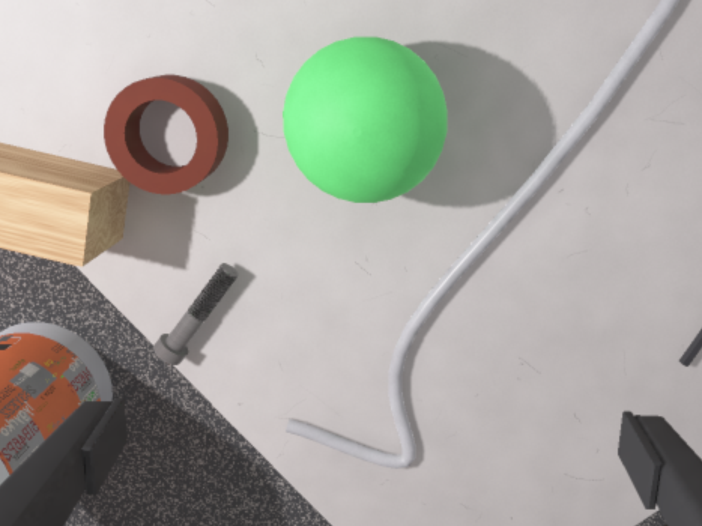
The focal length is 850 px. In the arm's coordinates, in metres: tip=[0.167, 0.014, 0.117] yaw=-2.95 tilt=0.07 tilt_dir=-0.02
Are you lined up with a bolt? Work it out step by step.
Bolt: pixel (194, 316)
Where the gripper would land: (420, 165)
Offset right in the image: about -0.104 m
Offset up in the image: about -0.083 m
Image right, in the arm's axes = (cos(yaw), sin(yaw)) = (cos(-2.95), sin(-2.95)) = (-0.982, -0.190)
Image up, in the arm's axes = (-sin(yaw), cos(yaw)) = (0.190, -0.982)
Move = offset right * image right + offset up * image up = -0.104 * (-0.982, -0.190) + (-0.083) * (0.190, -0.982) = (0.086, 0.101) m
Goal = tip + move = (0.167, 0.014) + (0.086, 0.101) = (0.253, 0.115) m
Distance to move = sqrt(0.086^2 + 0.101^2) = 0.133 m
Lined up (within 0.02 m)? 0.133 >= 0.02, so no
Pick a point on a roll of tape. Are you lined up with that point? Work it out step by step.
Roll of tape: pixel (134, 149)
Where the gripper would land: (420, 165)
Offset right in the image: about -0.128 m
Offset up in the image: about -0.005 m
Image right, in the arm's axes = (cos(yaw), sin(yaw)) = (cos(-2.95), sin(-2.95)) = (-0.982, -0.190)
Image up, in the arm's axes = (-sin(yaw), cos(yaw)) = (0.190, -0.982)
Move = offset right * image right + offset up * image up = -0.128 * (-0.982, -0.190) + (-0.005) * (0.190, -0.982) = (0.125, 0.029) m
Goal = tip + move = (0.167, 0.014) + (0.125, 0.029) = (0.292, 0.043) m
Distance to move = sqrt(0.125^2 + 0.029^2) = 0.128 m
Lined up (within 0.02 m)? 0.128 >= 0.02, so no
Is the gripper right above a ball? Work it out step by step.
Ball: pixel (364, 119)
Where the gripper would land: (420, 165)
Offset right in the image: about -0.021 m
Offset up in the image: about 0.018 m
Image right, in the arm's axes = (cos(yaw), sin(yaw)) = (cos(-2.95), sin(-2.95)) = (-0.982, -0.190)
Image up, in the arm's axes = (-sin(yaw), cos(yaw)) = (0.190, -0.982)
Move = offset right * image right + offset up * image up = -0.021 * (-0.982, -0.190) + 0.018 * (0.190, -0.982) = (0.024, -0.014) m
Goal = tip + move = (0.167, 0.014) + (0.024, -0.014) = (0.191, 0.000) m
Distance to move = sqrt(0.024^2 + (-0.014)^2) = 0.028 m
Lined up (within 0.02 m)? 0.028 >= 0.02, so no
